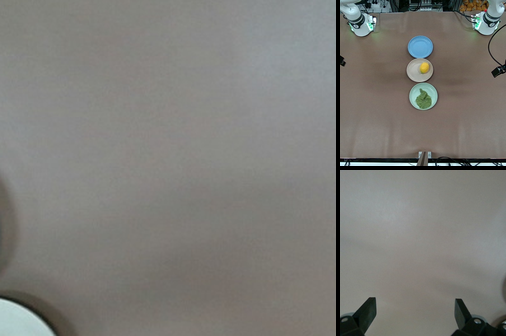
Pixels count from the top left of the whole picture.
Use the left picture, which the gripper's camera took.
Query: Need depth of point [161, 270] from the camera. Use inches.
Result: about 24.1 inches
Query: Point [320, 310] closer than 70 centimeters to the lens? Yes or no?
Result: yes
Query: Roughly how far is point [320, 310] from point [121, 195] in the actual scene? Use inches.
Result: about 11.1 inches
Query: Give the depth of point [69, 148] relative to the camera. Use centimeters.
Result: about 61.2 centimeters
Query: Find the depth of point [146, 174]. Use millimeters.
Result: about 599 millimeters
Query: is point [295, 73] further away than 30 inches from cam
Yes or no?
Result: no
